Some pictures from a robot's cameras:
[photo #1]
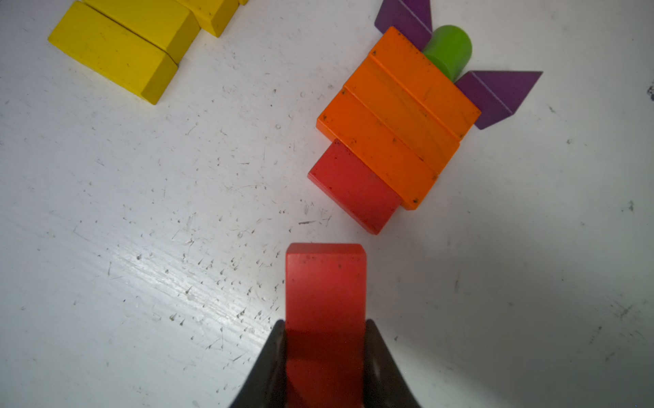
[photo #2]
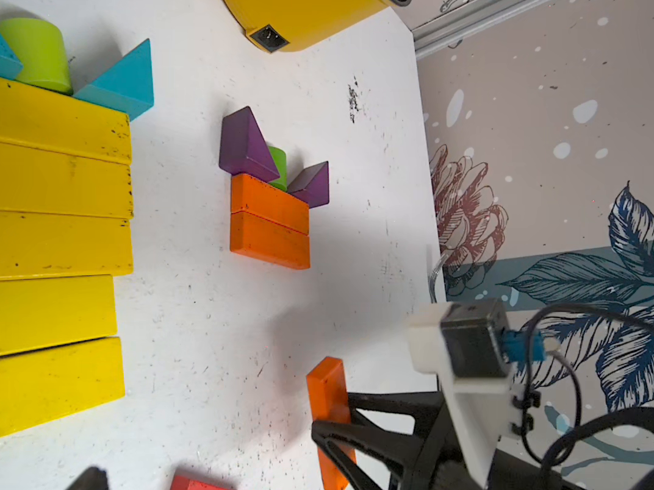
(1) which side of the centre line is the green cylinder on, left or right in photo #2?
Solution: left
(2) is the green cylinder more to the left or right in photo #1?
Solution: right
